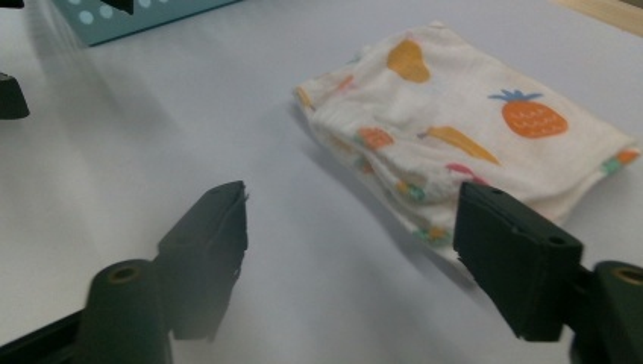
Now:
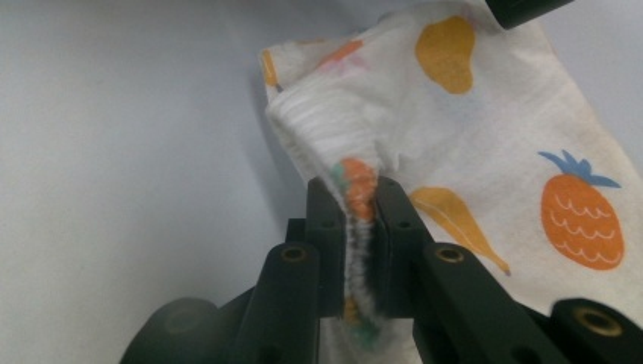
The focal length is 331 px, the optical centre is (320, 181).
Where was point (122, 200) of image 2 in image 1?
[159, 231]
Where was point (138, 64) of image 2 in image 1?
[153, 147]
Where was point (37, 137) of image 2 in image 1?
[92, 208]
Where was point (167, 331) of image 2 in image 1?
on the gripper
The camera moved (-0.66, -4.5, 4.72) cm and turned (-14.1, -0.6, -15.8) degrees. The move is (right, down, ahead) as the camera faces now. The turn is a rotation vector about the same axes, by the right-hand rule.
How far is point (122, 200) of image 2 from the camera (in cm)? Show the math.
Same point in image 1: (159, 231)
Lens distortion: small
Without the rotation = (159, 231) rotated by (14.1, 0.6, 15.8) degrees = (165, 105)
Disparity in y = 105 - 200 = -95 px
Pixels from centre = 105 - 181 = -76 px
Depth = (focal length * move down - pixels from centre * move ahead) / disparity = (331 * (-4.5) - (-76) * 4.72) / (-95) = (-1489.5 - (-358.72)) / (-95) = -1130.78 / (-95) = 11.9 cm
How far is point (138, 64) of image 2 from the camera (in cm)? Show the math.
Same point in image 1: (153, 147)
Lens distortion: small
Without the rotation = (153, 147) rotated by (14.1, 0.6, 15.8) degrees = (173, 14)
Disparity in y = 14 - 64 = -50 px
Pixels from centre = 14 - 181 = -167 px
Depth = (focal length * move down - pixels from centre * move ahead) / disparity = (331 * (-4.5) - (-167) * 4.72) / (-50) = (-1489.5 - (-788.24)) / (-50) = -701.26 / (-50) = 14.0 cm
